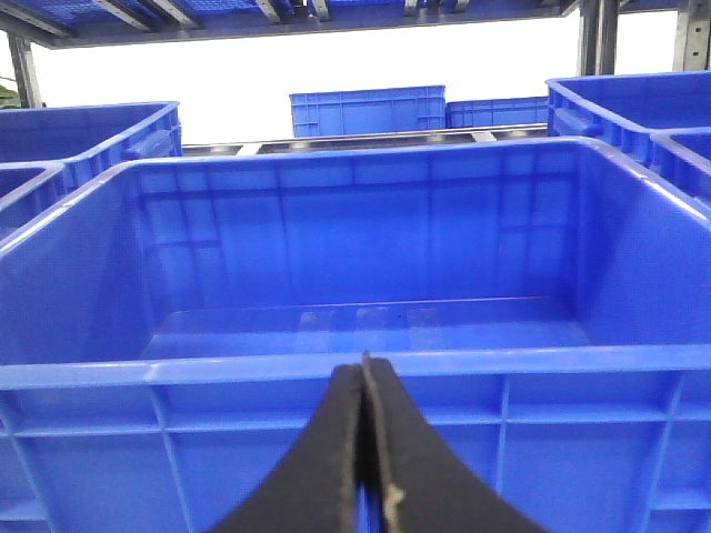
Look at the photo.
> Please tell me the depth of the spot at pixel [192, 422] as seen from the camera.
0.222m
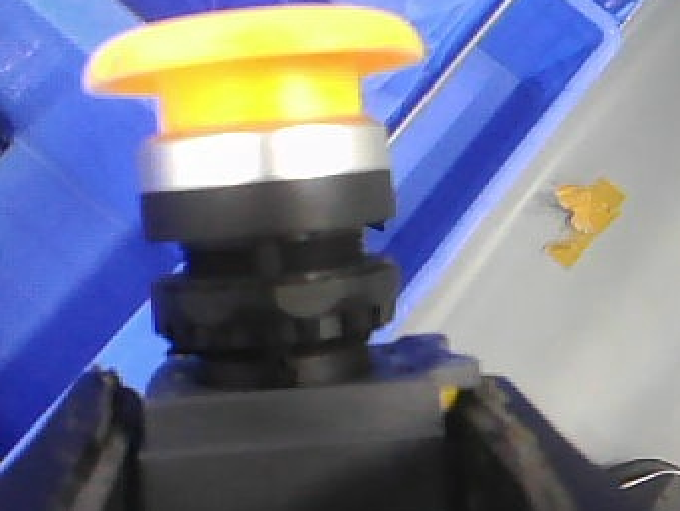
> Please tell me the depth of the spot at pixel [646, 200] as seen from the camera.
1.270m
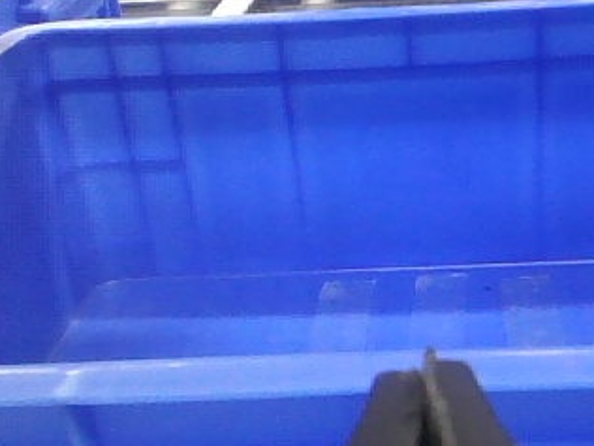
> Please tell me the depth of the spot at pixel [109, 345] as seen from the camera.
0.524m
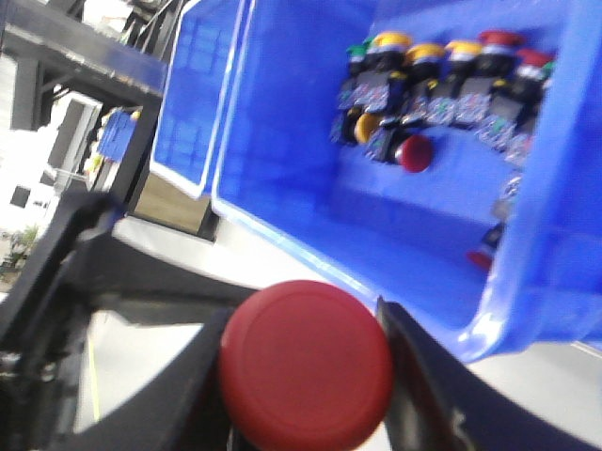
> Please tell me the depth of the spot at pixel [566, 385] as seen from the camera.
0.330m
